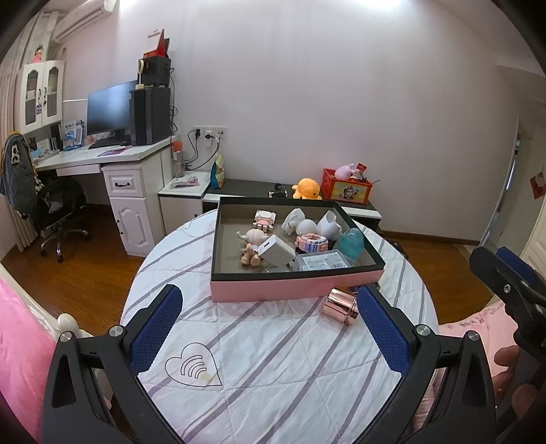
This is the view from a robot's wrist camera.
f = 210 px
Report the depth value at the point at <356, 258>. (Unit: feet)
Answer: 1.3 feet
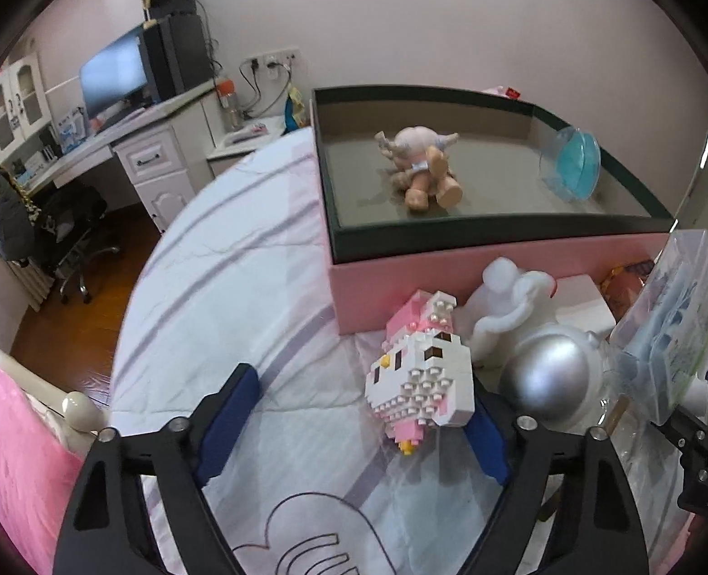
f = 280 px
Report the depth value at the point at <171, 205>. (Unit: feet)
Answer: 3.0 feet
